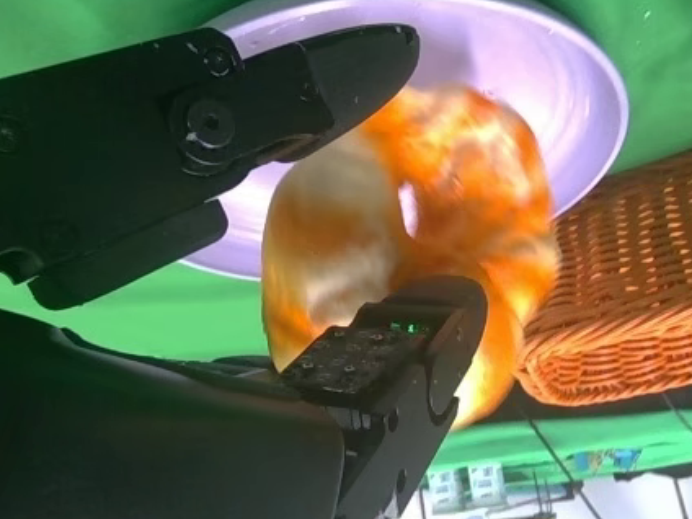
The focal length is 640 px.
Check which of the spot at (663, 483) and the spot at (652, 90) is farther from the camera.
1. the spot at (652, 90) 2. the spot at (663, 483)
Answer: 2
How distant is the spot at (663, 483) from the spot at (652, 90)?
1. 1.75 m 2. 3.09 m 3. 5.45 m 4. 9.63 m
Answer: 1
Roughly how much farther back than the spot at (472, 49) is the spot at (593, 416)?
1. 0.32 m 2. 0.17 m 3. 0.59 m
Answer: 3
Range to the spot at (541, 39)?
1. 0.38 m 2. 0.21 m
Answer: 2
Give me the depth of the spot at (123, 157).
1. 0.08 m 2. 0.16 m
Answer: 1
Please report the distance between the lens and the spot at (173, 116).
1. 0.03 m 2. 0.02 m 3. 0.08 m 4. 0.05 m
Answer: 3
